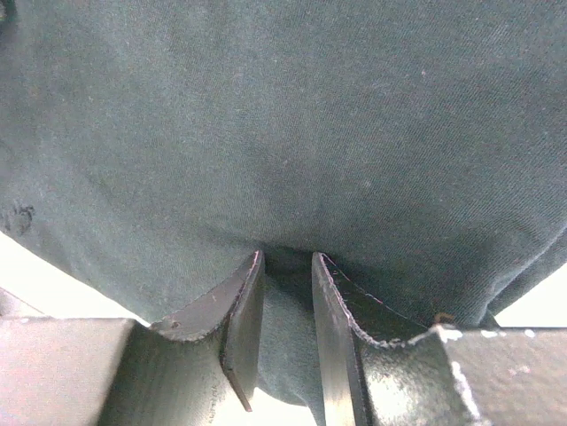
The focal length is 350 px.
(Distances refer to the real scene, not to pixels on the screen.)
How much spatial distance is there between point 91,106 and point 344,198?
0.12 meters

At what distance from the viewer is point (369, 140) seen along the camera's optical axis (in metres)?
0.11

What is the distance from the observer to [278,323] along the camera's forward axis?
150 millimetres

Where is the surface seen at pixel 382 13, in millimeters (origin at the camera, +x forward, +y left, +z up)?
(99, -26, 59)

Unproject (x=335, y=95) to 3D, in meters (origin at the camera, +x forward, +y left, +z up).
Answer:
(0.109, -0.014, 0.039)

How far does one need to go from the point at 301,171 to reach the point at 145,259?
0.10 m

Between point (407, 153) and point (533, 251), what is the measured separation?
0.163 feet

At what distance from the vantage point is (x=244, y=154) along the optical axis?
0.13 m

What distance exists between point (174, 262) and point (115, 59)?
0.306ft

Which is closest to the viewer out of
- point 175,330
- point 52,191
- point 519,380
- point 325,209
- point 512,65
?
point 519,380

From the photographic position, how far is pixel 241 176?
0.13 metres

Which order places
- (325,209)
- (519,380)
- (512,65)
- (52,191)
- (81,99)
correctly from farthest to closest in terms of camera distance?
(52,191) > (81,99) > (325,209) > (512,65) > (519,380)

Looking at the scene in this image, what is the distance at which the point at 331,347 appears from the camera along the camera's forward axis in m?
0.09

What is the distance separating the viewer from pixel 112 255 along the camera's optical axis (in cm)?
18.7

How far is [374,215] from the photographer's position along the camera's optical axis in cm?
11.5

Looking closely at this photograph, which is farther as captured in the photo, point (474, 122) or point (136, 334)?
point (474, 122)

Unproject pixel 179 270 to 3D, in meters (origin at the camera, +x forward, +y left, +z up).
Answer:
(0.172, 0.055, -0.025)

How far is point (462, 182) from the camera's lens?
0.10m

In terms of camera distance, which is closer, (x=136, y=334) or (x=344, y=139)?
(x=136, y=334)

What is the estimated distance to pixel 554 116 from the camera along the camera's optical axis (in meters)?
0.09

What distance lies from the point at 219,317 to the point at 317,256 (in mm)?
55

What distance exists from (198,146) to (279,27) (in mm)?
53

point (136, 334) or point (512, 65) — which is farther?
point (512, 65)
